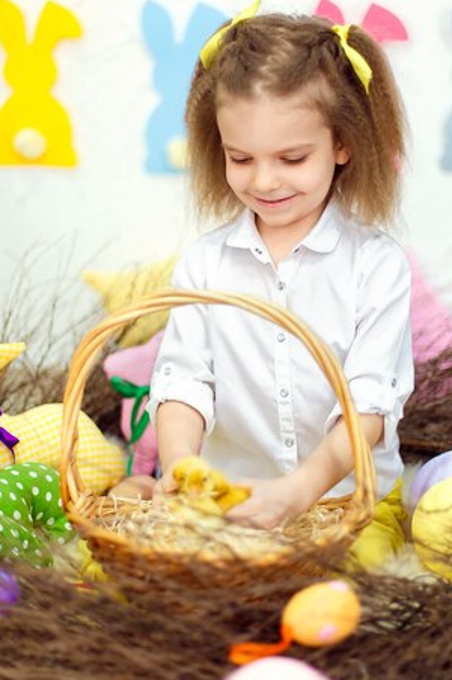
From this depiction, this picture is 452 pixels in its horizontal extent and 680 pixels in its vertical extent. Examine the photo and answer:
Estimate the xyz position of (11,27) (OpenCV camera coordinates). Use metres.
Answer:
(-0.44, -0.64, 2.53)

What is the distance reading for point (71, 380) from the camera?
1.38 meters

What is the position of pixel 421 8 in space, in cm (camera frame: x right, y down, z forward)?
(37, -63, 236)

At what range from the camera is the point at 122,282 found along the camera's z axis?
232 cm

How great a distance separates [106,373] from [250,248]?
53cm

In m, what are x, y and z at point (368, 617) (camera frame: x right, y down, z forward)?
(0.15, 0.28, 1.27)

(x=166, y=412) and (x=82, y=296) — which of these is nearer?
(x=166, y=412)

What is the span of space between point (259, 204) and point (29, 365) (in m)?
0.75

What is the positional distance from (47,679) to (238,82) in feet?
2.42

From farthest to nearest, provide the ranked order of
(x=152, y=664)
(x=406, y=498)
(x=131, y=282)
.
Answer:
(x=131, y=282) → (x=406, y=498) → (x=152, y=664)

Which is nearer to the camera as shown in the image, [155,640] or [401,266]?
[155,640]

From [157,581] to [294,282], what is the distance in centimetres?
52

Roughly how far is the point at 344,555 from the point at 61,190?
1503 millimetres

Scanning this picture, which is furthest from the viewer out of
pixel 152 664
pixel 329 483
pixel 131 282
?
pixel 131 282

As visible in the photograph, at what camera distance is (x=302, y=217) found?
5.41ft

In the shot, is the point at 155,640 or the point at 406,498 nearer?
the point at 155,640

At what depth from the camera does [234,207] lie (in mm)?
1758

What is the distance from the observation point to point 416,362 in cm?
214

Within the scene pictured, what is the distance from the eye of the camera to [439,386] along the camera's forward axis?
2092mm

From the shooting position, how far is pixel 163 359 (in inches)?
67.4

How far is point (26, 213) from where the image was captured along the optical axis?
8.66 ft

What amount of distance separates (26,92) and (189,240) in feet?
1.48

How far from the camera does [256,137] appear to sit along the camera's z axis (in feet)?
4.92
